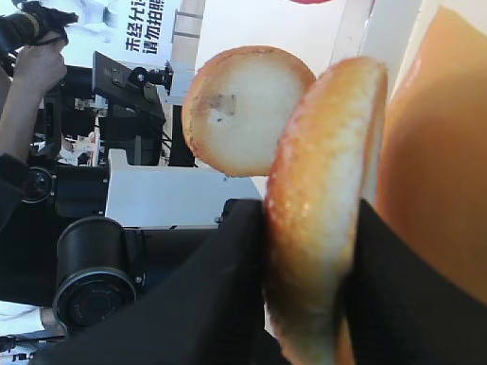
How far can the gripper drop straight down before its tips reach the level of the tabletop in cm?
10.7
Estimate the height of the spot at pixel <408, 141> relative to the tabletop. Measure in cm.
5.1
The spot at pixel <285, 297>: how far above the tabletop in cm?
11.6
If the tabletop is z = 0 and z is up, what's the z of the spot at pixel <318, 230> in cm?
11.4
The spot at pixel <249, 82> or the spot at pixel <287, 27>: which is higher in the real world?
spot at pixel <249, 82>
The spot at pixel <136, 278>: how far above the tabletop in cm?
10.2
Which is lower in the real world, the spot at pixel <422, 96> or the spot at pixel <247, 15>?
spot at pixel <247, 15>
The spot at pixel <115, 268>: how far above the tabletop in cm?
12.1
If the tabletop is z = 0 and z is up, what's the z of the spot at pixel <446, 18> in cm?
4.8
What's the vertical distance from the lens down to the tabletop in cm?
16.4
